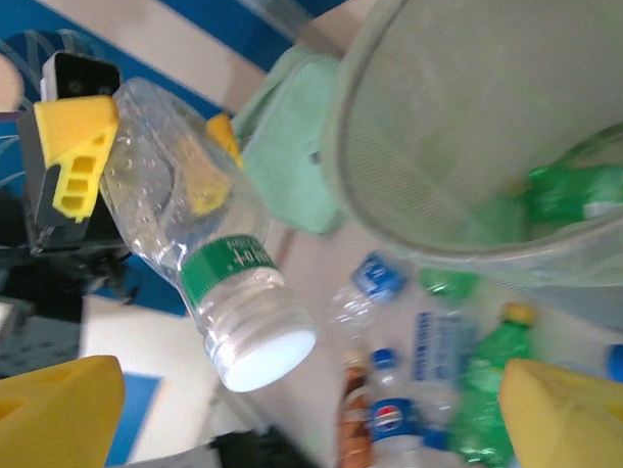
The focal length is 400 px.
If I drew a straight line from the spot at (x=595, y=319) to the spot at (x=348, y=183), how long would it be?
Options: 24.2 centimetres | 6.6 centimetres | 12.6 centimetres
24.2 centimetres

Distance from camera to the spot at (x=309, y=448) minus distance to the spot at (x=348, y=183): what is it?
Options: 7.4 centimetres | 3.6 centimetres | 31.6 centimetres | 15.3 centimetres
31.6 centimetres

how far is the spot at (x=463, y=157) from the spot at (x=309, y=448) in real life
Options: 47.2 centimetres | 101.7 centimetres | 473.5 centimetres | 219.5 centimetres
47.2 centimetres

